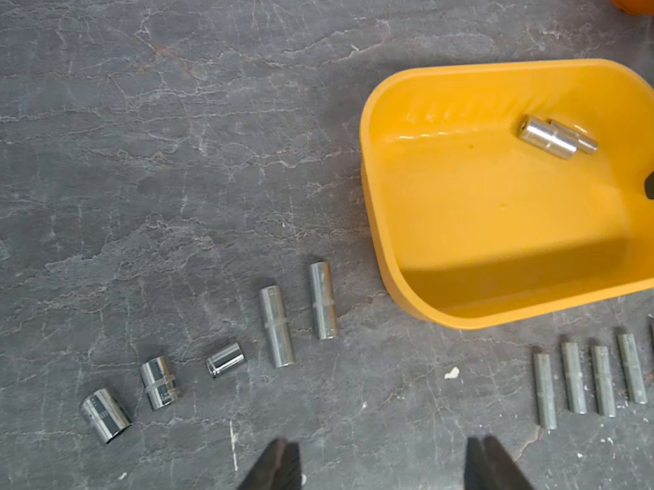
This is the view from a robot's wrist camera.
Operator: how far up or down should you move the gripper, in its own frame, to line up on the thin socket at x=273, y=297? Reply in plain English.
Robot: The up/down offset of the thin socket at x=273, y=297 from the tool axis, in the gripper frame, is 8.3 centimeters down.
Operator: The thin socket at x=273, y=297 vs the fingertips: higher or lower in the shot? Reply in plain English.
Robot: The thin socket at x=273, y=297 is higher in the shot.
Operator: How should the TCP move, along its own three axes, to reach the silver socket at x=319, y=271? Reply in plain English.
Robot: Go 4.1 centimeters left, 7.5 centimeters down and 17.9 centimeters forward.
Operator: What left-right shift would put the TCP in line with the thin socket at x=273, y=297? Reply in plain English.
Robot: Probably 7.0 centimeters left.
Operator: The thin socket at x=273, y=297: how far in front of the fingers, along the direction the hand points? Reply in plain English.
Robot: Still 16.1 centimeters.
